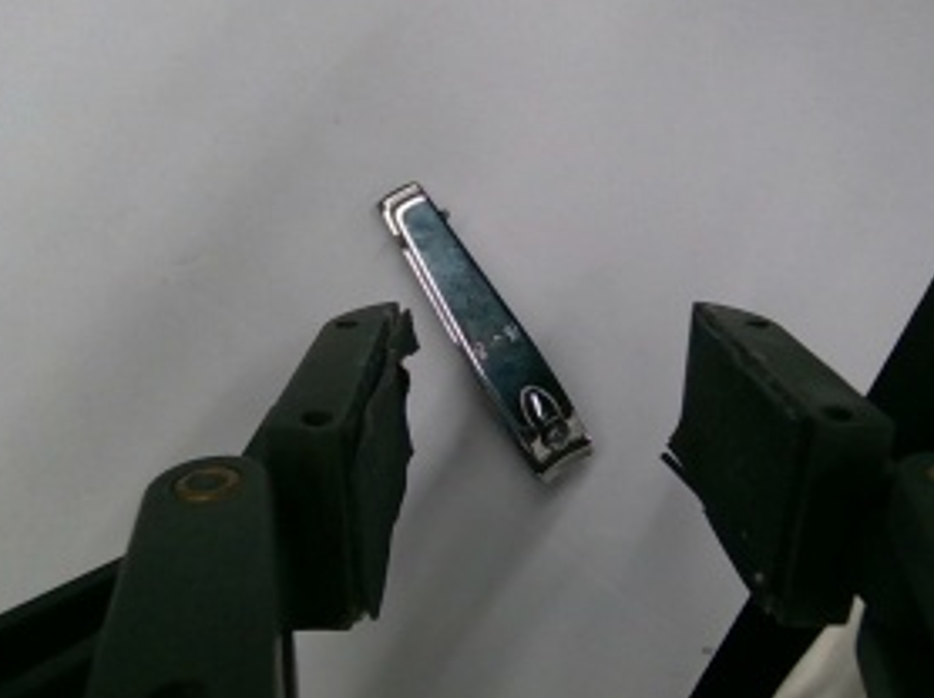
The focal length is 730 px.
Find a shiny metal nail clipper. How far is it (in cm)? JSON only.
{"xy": [478, 320], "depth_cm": 12.8}
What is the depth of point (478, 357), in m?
0.128
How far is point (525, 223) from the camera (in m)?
0.138
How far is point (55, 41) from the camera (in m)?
0.127
